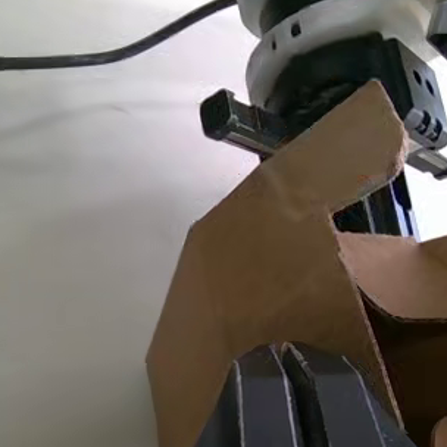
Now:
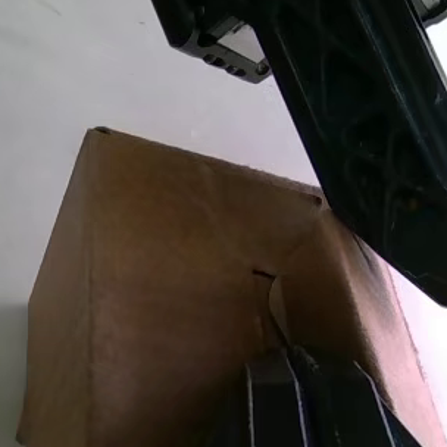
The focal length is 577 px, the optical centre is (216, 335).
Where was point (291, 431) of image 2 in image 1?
on the gripper
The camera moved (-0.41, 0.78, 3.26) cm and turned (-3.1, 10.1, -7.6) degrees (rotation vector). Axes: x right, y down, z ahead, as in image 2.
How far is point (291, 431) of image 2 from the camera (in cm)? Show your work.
Same point in image 1: it moves with the camera, so can't triangulate
Depth ≈ 6.9 cm
